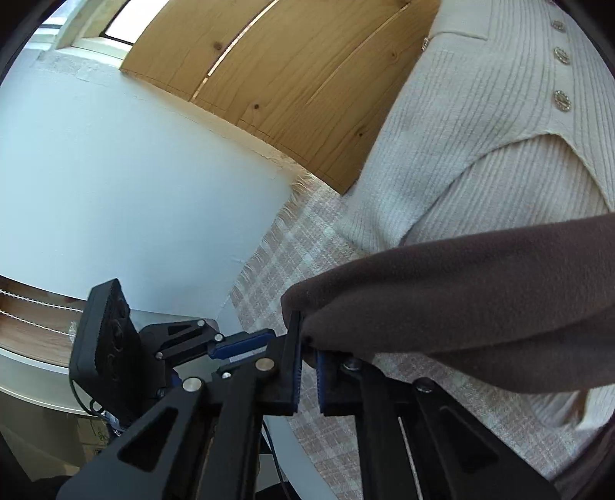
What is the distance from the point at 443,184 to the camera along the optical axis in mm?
114

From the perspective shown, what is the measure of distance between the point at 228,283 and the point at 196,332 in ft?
0.556

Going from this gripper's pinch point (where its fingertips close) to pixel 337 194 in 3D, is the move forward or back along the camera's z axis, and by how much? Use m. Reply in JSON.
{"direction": "forward", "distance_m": 0.133}

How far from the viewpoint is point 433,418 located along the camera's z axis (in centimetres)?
4.8

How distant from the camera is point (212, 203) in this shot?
0.280m

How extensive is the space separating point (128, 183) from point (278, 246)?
0.213 meters

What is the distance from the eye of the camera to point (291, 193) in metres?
0.320

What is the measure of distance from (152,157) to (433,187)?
0.866 ft

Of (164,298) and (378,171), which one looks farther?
(164,298)

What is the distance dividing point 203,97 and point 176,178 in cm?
10.7

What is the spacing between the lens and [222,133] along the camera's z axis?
0.746ft

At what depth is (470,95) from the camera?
84 mm

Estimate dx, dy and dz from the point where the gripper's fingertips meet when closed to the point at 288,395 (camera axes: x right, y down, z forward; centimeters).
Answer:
(-0.8, 0.9, -6.2)

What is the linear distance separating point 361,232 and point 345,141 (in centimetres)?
11.1

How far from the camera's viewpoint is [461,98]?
89mm

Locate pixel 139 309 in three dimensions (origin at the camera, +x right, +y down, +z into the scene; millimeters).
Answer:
(-264, 83, 295)

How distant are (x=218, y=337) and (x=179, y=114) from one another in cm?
22.8

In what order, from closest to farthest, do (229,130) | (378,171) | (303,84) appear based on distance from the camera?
(378,171)
(303,84)
(229,130)

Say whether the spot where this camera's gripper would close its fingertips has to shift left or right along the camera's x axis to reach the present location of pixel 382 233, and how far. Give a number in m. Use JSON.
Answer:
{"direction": "right", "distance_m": 0.047}

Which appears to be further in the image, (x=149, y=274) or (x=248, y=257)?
(x=248, y=257)

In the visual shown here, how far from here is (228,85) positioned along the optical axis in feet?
0.529

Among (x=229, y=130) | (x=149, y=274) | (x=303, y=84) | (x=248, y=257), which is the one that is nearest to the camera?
(x=303, y=84)

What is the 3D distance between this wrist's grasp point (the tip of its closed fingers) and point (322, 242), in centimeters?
15.0

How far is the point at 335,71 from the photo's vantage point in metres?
0.172

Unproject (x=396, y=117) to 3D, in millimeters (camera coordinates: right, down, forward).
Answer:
(57, -90, 127)

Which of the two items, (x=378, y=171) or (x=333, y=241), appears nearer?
(x=378, y=171)

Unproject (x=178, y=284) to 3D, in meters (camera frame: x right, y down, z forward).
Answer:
(-0.196, 0.043, 0.318)
